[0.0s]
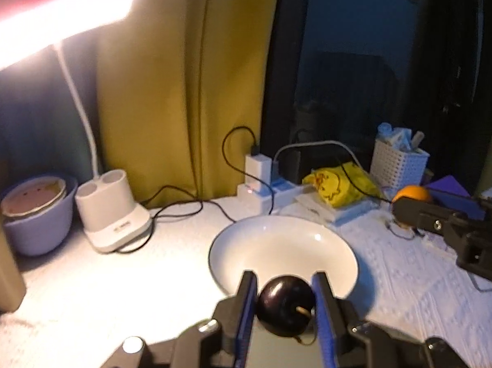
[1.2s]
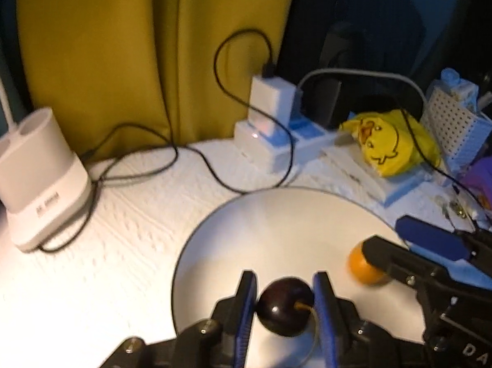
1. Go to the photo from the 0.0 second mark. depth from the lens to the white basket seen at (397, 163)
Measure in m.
0.47 m
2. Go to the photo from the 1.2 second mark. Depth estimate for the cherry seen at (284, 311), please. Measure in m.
0.10 m
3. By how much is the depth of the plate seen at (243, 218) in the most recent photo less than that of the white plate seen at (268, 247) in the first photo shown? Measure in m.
0.15 m
